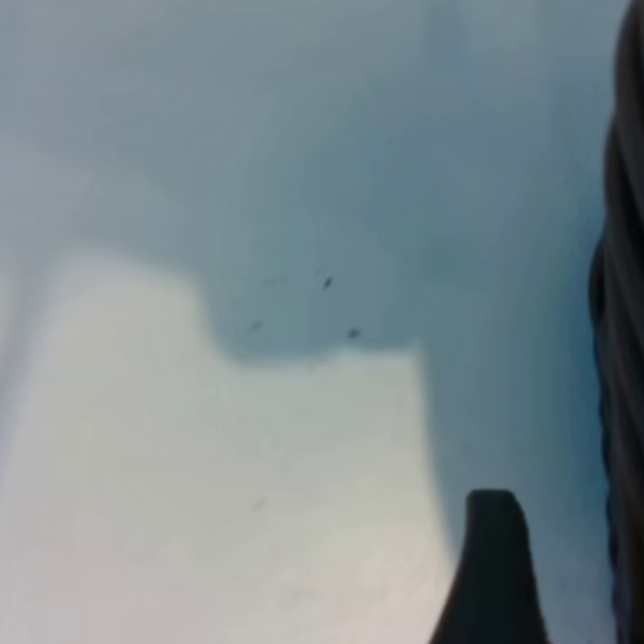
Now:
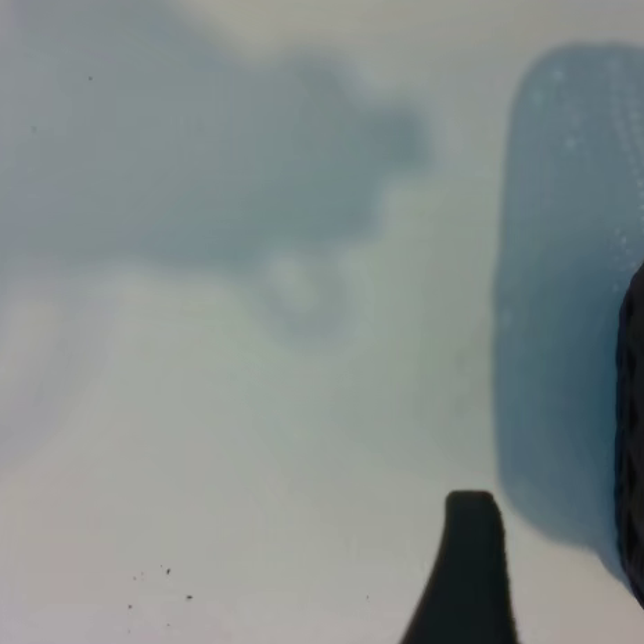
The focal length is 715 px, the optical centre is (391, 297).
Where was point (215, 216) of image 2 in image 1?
out of view
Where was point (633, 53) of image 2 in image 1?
out of view
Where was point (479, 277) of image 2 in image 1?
out of view
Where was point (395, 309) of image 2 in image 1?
out of view
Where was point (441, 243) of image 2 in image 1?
out of view
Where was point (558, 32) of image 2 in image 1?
out of view
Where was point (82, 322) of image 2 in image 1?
out of view
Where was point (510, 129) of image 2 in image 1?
out of view
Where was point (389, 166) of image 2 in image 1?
out of view
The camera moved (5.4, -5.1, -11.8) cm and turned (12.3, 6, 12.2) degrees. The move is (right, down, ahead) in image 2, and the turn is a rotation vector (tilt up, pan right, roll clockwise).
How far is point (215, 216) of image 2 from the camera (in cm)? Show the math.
In image 1: out of view, so can't triangulate
Estimated depth ≈ 22.9 cm
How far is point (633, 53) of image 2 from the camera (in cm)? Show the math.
In image 1: out of view, so can't triangulate
Estimated depth ≈ 25.5 cm
